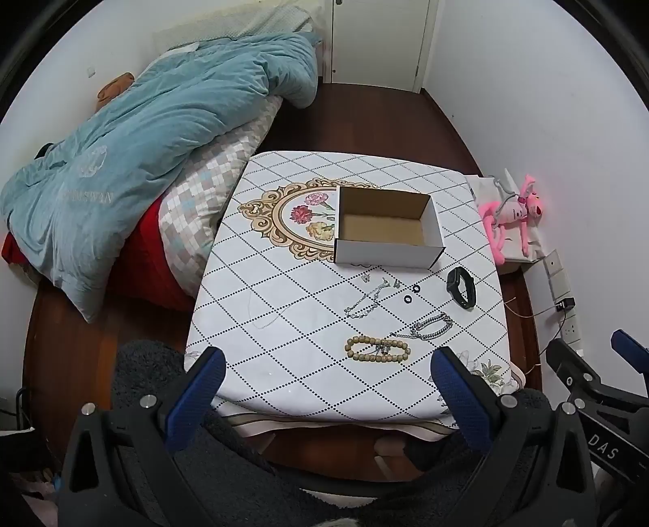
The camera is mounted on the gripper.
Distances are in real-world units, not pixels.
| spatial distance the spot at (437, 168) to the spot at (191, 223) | 605 mm. |
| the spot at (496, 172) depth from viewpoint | 984 mm. |
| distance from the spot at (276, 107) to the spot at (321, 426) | 1012 mm. |
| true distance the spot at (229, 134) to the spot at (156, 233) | 360 mm. |
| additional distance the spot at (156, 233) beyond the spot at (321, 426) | 77 mm. |
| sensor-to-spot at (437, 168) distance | 566 mm. |
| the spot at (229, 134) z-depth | 587 mm. |
